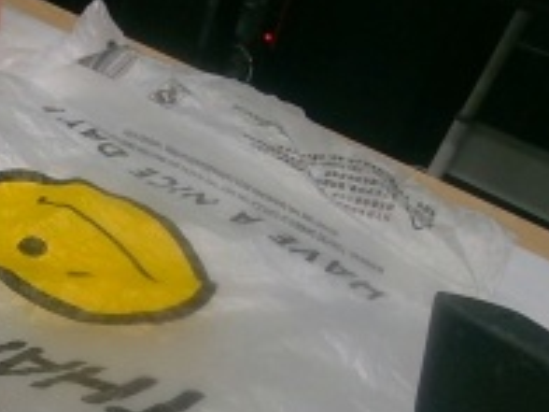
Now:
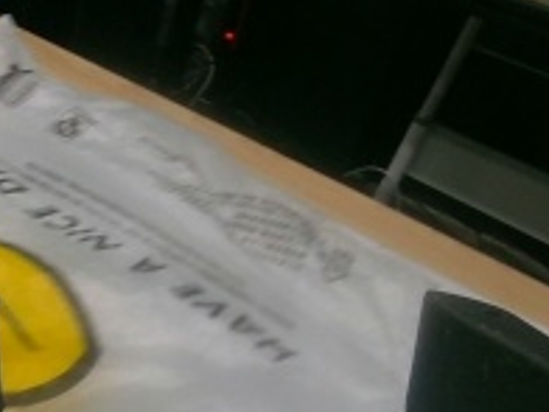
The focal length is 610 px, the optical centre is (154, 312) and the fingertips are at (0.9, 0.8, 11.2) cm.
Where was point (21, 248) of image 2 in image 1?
[132, 200]
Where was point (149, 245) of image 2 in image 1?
[245, 201]
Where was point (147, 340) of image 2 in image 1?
[251, 278]
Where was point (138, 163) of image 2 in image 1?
[233, 128]
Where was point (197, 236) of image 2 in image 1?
[292, 190]
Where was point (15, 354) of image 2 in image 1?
[142, 283]
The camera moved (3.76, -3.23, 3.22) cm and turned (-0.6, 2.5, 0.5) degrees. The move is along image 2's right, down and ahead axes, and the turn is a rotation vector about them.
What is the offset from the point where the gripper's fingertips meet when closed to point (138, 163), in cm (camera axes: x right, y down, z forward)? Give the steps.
Same point in image 1: (233, 128)
Lens distortion: small
With the camera's turn undone = (233, 128) rotated by (0.6, -2.5, -0.5) degrees = (205, 121)
Shift in x = 205 - 138 = 67 px
Pixels from centre = 205 - 154 = 51 px
Depth = (focal length × move right - pixels from centre × move ahead) / shift = (610 × 3.76 - 51 × 3.22) / 67 = (2293.6 - 164.22) / 67 = 2129.38 / 67 = 31.8 cm
Right of the camera = (x - centre x) × depth / focal length = (138 - 154) × 31.8 / 610 = -0.8 cm
Down from the camera = (y - centre y) × depth / focal length = (163 - 312) × 31.8 / 610 = -7.8 cm
Offset = (right, down, depth) - fingertips = (-0.8, -7.8, 31.8) - (0.9, 0.8, 11.2) = (-1.7, -8.6, 20.6) cm
Between the fingers? no
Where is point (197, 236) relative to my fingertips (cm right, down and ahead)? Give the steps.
Same point in image 1: (292, 190)
Lens distortion: small
With the camera's turn undone = (292, 190) rotated by (0.6, -2.5, -0.5) degrees = (263, 183)
Shift in x = 263 - 197 = 66 px
Pixels from centre = 263 - 154 = 109 px
Depth = (focal length × move right - pixels from centre × move ahead) / shift = (610 × 3.76 - 109 × 3.22) / 66 = (2293.6 - 350.98) / 66 = 1942.62 / 66 = 29.4 cm
Right of the camera = (x - centre x) × depth / focal length = (197 - 154) × 29.4 / 610 = 2.1 cm
Down from the camera = (y - centre y) × depth / focal length = (236 - 312) × 29.4 / 610 = -3.7 cm
Offset = (right, down, depth) - fingertips = (2.1, -3.7, 29.4) - (0.9, 0.8, 11.2) = (1.2, -4.5, 18.2) cm
Between the fingers? no
